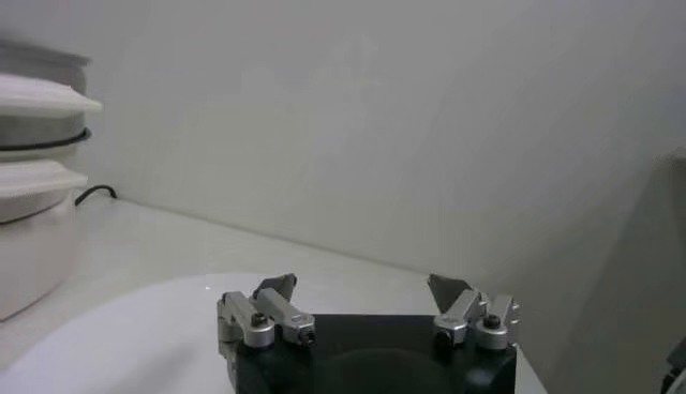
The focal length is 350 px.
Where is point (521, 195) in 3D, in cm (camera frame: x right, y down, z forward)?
(26.7, -0.5, 53.5)

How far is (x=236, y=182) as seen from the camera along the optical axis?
0.569 m

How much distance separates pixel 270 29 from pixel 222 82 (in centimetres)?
10.9

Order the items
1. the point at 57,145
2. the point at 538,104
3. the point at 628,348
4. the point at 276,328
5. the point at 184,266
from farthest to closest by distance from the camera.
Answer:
the point at 628,348, the point at 538,104, the point at 184,266, the point at 57,145, the point at 276,328

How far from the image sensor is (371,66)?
0.511m

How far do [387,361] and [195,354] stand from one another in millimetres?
224

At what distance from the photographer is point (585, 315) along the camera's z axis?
1.878ft

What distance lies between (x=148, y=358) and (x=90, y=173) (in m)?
0.449

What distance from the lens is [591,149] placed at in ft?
1.678

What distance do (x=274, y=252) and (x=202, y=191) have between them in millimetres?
169

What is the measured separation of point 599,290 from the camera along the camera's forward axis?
1.838 feet

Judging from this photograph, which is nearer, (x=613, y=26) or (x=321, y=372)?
(x=321, y=372)

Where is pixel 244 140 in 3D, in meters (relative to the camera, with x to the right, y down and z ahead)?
(-0.161, -0.091, 0.552)

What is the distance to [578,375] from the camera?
0.598 m

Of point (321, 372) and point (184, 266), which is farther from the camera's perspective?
point (184, 266)

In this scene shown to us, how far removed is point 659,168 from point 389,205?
398 millimetres

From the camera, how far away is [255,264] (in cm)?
47.3

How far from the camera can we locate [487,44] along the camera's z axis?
491 mm

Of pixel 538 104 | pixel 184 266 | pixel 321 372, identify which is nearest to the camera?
pixel 321 372

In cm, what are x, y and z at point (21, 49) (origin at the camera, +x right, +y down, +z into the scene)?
(-22.1, -10.1, 23.7)

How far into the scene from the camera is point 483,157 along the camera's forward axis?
52.7 centimetres

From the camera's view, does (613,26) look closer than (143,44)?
Yes

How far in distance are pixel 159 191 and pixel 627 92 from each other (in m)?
0.728
